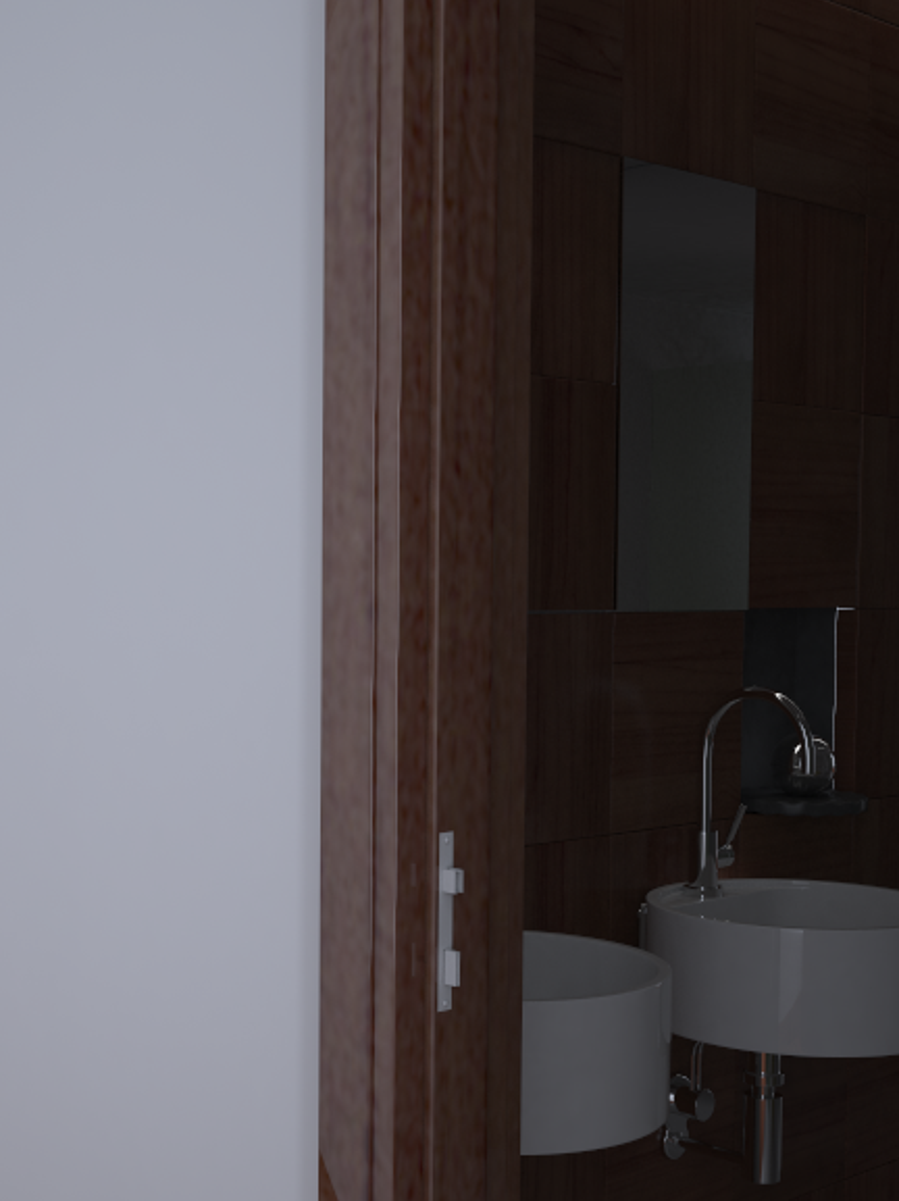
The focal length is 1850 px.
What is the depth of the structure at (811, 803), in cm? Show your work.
Opposite edges: (743, 804), (866, 804)
True size ≈ 19.6 cm
Apparent size = 866 − 743 = 123 px
Distance = focal length × true size / apparent size = 1850 × 19.6 / 123 = 294.8 cm
